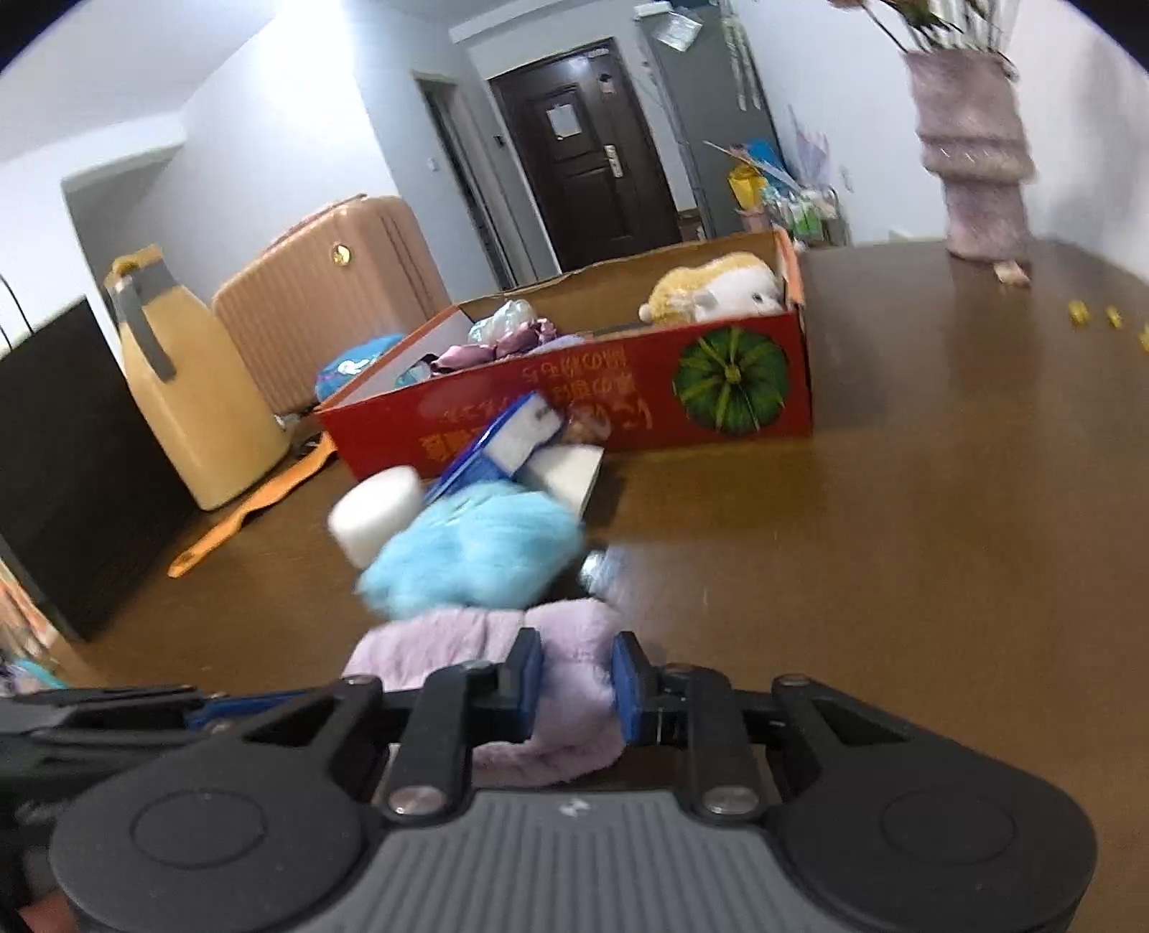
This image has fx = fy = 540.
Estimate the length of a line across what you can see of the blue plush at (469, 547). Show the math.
Actual size ≈ 9.0 cm
Edge pixels: (375, 556), (584, 537)
Size in the image = √((584 - 375)² + (556 - 537)²) = 210 px
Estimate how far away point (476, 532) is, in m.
0.208
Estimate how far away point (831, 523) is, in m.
0.204
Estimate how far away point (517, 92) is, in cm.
349.1
